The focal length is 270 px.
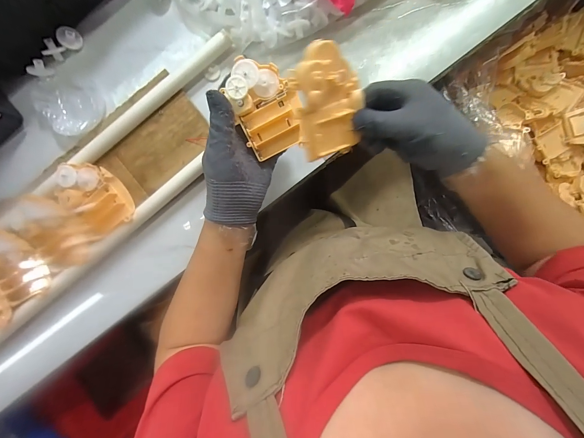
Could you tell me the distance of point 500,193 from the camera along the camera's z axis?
27.7cm

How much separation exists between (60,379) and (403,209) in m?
0.895

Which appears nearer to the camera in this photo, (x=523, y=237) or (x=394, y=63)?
(x=523, y=237)

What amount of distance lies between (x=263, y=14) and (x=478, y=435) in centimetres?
44.9

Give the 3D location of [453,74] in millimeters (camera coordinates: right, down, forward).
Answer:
(255, -229, 432)

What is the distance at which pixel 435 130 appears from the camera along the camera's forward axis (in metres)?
0.248

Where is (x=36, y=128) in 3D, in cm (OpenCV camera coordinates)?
(-35.7, -12.7, 38.2)

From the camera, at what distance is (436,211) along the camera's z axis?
1.913ft

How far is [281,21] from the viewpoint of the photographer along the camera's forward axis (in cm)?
35.0

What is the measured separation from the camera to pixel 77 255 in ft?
1.164

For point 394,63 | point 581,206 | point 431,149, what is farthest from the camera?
point 581,206

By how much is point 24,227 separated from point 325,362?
16.36 inches

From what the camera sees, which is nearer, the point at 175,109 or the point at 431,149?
the point at 431,149

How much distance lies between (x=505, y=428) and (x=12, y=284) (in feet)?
1.717

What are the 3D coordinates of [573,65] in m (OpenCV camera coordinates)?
(0.518, -0.282, 0.502)

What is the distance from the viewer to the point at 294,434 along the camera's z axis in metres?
0.164

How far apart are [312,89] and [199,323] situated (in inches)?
10.39

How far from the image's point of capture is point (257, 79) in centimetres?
27.2

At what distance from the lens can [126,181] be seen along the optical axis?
14.69 inches

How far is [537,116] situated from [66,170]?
2.489ft

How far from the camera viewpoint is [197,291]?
29.7 cm

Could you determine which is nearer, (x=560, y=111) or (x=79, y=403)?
(x=560, y=111)

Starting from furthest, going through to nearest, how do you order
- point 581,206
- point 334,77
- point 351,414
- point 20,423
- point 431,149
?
point 20,423, point 581,206, point 431,149, point 334,77, point 351,414
